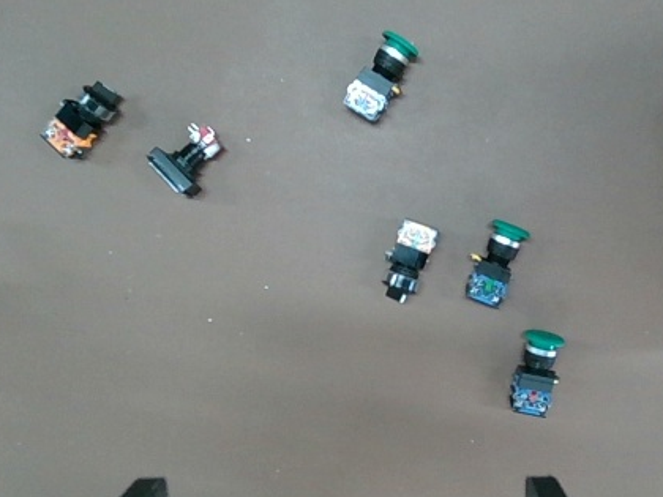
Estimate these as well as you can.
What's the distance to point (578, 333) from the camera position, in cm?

56.7 cm or so.

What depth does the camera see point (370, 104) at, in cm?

Its depth is about 56.5 cm.

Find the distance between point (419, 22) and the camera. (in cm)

Its depth is about 57.6 cm.

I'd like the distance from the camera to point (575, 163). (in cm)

56.0 cm, roughly.

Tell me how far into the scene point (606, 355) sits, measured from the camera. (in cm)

Roughly 56.4 cm from the viewpoint.

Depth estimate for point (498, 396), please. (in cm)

It's 58.2 cm away.

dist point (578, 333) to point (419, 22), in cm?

Close to 33.2 cm.

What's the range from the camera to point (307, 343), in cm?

I'd say 60.9 cm.

